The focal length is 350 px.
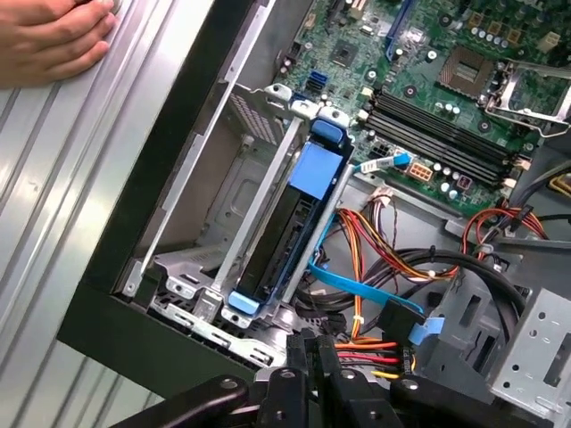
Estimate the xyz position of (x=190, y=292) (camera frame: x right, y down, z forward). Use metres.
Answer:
(-0.053, 0.042, 0.198)

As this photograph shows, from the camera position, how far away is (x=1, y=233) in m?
0.38

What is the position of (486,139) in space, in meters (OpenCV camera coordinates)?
(0.184, -0.073, 0.320)

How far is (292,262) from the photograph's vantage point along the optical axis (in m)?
0.20

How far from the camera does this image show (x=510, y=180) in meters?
0.30

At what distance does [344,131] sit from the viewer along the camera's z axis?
194 mm

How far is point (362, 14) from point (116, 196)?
0.31 meters

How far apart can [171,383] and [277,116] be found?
170 millimetres

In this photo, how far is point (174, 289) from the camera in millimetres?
198

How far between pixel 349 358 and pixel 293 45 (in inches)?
11.15

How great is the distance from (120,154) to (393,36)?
294mm

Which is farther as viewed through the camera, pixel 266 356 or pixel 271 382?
pixel 266 356

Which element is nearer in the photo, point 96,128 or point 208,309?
point 208,309

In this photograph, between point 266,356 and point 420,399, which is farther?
point 266,356

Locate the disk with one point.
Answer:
[299, 224]

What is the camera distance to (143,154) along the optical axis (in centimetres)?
18.4

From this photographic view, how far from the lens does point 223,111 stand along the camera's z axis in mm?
255

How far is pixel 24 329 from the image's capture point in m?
0.38
